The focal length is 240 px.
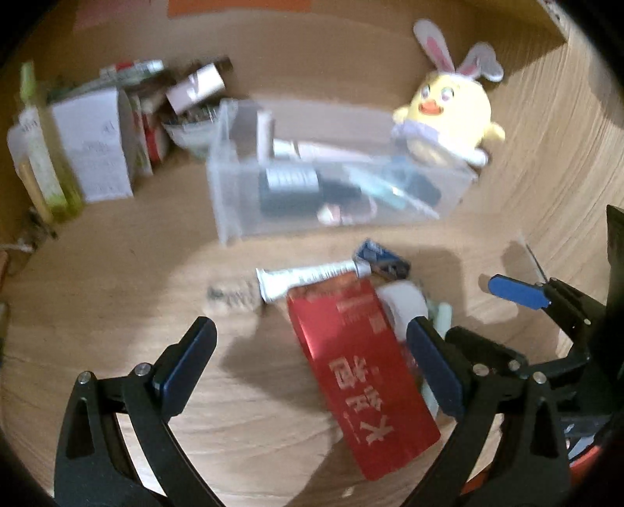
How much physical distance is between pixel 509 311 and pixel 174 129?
0.441 meters

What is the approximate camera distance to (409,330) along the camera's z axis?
4.18 inches

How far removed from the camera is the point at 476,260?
229 millimetres

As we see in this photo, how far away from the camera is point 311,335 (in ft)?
0.431

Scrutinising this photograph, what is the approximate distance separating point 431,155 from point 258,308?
0.285 m

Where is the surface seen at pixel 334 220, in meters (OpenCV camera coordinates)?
(0.020, -0.029, 0.213)

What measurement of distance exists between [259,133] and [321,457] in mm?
244

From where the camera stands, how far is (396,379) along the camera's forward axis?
0.409ft

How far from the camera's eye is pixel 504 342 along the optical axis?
0.531ft

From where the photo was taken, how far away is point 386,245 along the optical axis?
0.222 m

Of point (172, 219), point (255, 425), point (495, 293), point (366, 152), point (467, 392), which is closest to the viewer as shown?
point (467, 392)

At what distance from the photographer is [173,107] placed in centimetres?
22.4

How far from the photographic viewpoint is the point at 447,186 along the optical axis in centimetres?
20.8

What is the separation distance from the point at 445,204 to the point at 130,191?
366 millimetres

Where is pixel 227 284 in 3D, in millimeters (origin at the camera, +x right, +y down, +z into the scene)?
(-59, 23, 159)

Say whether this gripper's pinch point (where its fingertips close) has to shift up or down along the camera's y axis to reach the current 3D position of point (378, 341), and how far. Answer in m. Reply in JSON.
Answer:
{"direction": "down", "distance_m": 0.020}

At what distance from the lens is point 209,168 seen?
13.6 centimetres

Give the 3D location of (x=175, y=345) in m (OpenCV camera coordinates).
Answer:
(-0.055, 0.037, 0.080)

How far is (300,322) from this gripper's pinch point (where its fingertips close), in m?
0.009

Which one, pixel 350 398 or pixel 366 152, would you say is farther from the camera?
pixel 366 152

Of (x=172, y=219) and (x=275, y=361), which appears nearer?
(x=275, y=361)

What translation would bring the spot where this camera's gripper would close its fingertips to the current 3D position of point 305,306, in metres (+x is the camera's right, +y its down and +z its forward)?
(-0.003, -0.002, 0.010)

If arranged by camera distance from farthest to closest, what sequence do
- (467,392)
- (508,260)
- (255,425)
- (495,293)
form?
(508,260) > (495,293) > (255,425) > (467,392)

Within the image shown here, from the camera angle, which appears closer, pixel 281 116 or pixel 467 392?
pixel 467 392

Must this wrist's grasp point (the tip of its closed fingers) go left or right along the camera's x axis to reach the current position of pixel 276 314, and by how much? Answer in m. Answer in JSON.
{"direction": "left", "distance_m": 0.024}

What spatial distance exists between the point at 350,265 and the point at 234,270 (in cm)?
9.1

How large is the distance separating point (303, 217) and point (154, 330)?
0.149 meters
